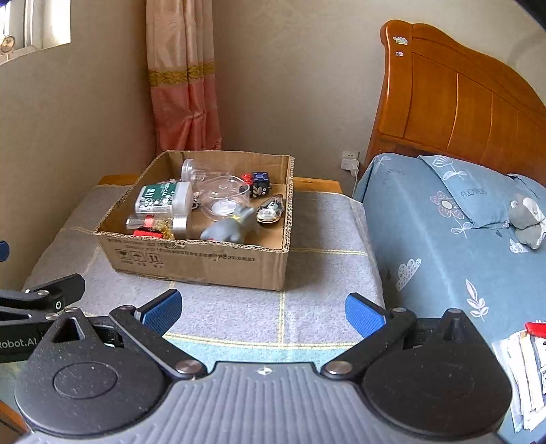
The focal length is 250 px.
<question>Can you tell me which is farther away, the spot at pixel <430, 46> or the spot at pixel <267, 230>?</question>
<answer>The spot at pixel <430, 46></answer>
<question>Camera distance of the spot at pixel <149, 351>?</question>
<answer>Approximately 6.1 centimetres</answer>
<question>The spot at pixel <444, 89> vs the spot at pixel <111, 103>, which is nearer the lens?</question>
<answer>The spot at pixel <111, 103></answer>
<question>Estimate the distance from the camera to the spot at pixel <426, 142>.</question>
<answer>Approximately 88.3 centimetres</answer>
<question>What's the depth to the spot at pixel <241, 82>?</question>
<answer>Approximately 96.9 centimetres</answer>
